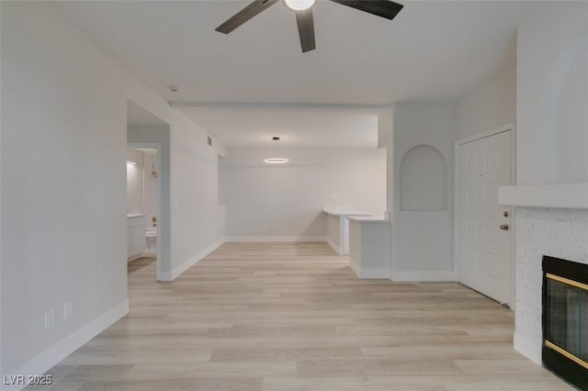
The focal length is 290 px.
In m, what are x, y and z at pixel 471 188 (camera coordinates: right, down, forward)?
(2.36, -0.09, 3.90)

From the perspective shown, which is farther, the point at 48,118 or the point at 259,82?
the point at 259,82

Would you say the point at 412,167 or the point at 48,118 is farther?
the point at 412,167

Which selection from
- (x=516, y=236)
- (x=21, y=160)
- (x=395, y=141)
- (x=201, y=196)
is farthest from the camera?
(x=201, y=196)

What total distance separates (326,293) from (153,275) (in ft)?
9.12

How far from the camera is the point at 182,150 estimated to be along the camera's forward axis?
15.7 feet

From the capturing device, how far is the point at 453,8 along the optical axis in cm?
215

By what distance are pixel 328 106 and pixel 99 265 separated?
11.1 ft

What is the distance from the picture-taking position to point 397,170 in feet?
14.1

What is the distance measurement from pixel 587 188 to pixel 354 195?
6605mm

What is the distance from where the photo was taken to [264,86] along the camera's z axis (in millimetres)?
3572

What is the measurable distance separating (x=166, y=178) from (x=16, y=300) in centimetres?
266

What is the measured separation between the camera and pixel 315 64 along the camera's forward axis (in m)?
3.01

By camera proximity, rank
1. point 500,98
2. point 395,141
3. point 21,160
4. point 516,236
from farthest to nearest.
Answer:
point 395,141, point 500,98, point 516,236, point 21,160

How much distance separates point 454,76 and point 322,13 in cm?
198

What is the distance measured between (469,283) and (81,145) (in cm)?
468

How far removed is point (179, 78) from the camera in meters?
3.33

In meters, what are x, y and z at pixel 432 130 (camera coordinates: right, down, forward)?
(2.01, -0.94, 4.27)

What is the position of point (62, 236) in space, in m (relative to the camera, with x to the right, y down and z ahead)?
(-1.75, 0.31, 2.21)

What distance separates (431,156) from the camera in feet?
14.5

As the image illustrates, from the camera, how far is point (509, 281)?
3.26 m

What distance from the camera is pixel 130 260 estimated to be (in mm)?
5676

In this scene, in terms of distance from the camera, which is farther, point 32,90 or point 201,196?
point 201,196
